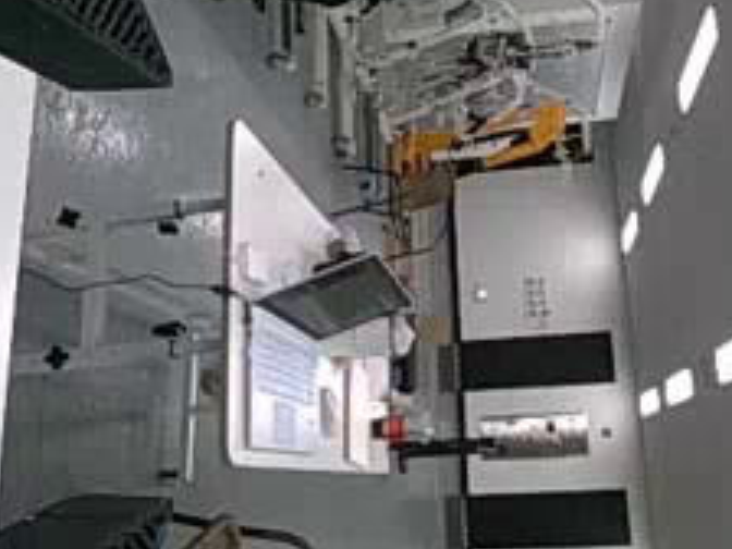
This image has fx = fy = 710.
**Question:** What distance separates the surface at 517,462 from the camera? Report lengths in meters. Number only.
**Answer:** 9.2

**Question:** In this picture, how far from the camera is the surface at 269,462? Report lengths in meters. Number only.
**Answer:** 1.3

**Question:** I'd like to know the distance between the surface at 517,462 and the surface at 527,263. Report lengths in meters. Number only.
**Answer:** 2.6

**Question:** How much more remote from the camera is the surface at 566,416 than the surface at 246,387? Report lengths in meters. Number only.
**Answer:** 7.9

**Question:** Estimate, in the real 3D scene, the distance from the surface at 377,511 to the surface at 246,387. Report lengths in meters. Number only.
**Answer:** 4.6

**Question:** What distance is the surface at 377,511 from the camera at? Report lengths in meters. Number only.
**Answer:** 5.4

